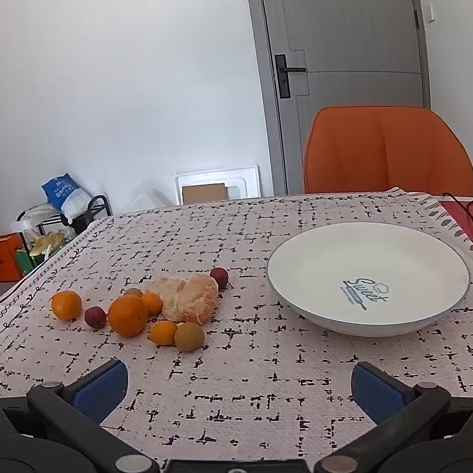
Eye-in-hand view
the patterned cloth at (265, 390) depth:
260 millimeters
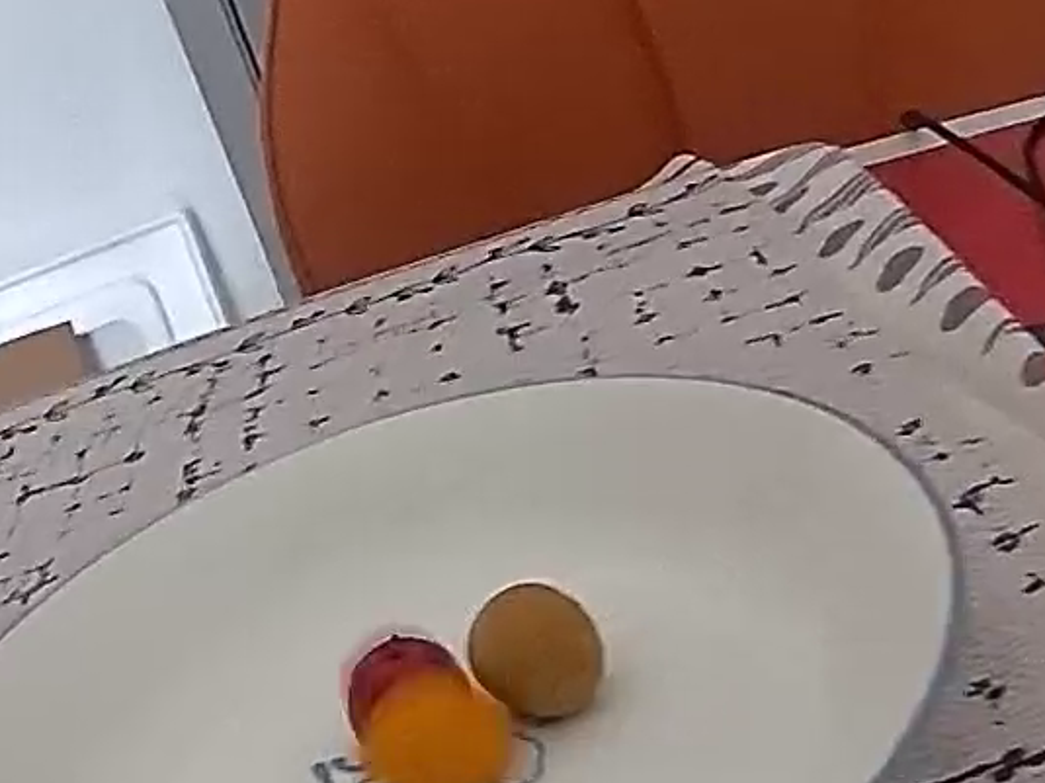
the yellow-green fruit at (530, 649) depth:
275 millimeters
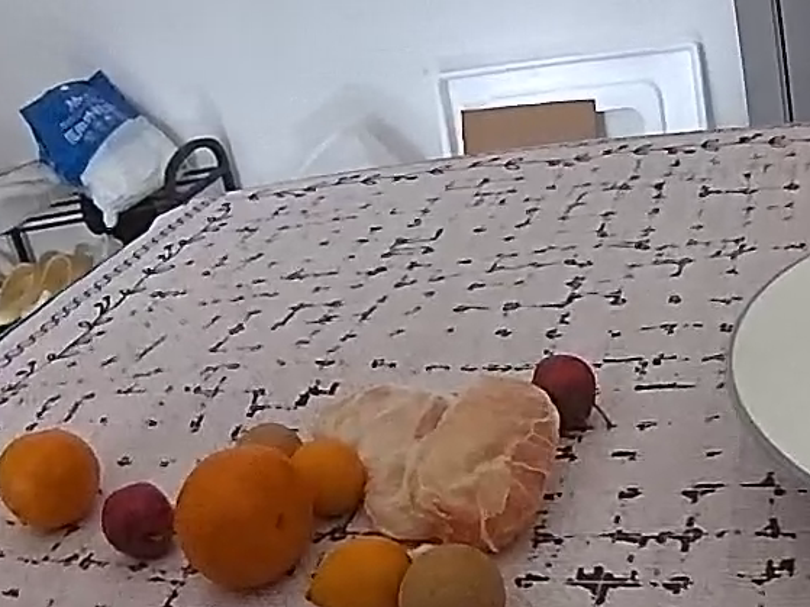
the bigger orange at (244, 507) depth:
296 millimeters
